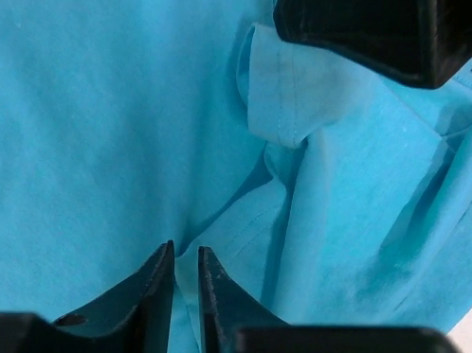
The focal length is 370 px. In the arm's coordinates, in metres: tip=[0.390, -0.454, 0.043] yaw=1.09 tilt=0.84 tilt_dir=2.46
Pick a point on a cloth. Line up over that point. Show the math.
Cloth: at (89, 122)
Where the gripper would land: (177, 244)
Error right in the image: about -0.038 m
Error up in the image: about 0.053 m
Image right, in the arm's axes = (cos(yaw), sin(yaw)) = (cos(1.09), sin(1.09)) = (0.462, 0.887)
Image up, in the arm's axes = (-sin(yaw), cos(yaw)) = (-0.887, 0.462)
Move = error right * image right + error up * image up = -0.038 * (0.462, 0.887) + 0.053 * (-0.887, 0.462) = (-0.065, -0.009) m
Target = tip + move = (0.390, -0.454) + (-0.065, -0.009) = (0.325, -0.463) m
Distance to move = sqrt((-0.065)^2 + (-0.009)^2) = 0.066 m
Lined up to begin with (within 0.02 m)? 0.066 >= 0.02, so no
